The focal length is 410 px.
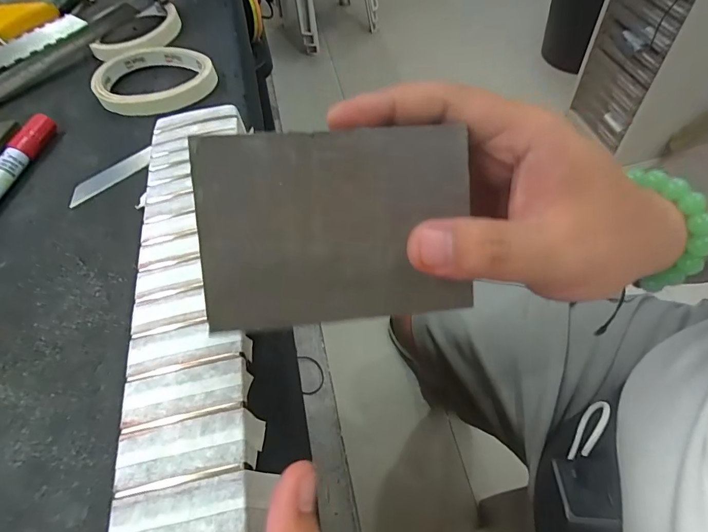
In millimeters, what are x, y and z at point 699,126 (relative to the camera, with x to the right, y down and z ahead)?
(941, -379, 1123)

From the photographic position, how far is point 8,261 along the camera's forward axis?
10.16 inches

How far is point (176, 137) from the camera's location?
26.6 centimetres

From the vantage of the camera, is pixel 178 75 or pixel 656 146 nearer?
pixel 178 75

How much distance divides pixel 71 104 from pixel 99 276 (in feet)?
0.648

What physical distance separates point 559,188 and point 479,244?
1.75 inches

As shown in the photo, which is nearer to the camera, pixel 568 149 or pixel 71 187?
pixel 568 149

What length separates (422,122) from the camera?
0.501ft

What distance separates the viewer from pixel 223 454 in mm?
155

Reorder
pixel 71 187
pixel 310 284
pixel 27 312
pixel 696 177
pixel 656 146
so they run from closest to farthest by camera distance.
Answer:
1. pixel 310 284
2. pixel 696 177
3. pixel 27 312
4. pixel 71 187
5. pixel 656 146

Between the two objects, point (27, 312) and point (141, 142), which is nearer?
point (27, 312)

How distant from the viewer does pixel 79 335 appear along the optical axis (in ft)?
0.738

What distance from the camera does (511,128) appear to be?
15.7 cm

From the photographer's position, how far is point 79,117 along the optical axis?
338 millimetres

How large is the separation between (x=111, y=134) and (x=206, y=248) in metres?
0.243

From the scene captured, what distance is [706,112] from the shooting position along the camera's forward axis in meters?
1.106

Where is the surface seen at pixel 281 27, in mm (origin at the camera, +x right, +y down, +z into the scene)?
(-331, -1086, 1873)

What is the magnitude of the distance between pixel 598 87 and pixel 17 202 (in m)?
1.276

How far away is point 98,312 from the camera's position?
0.232 m

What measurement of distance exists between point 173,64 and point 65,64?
0.350 feet

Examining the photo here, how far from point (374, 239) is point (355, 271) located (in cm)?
1.4

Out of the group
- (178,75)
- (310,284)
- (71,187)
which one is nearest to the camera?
(310,284)

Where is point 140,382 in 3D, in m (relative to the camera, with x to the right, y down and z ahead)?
(-0.091, 0.050, 0.175)
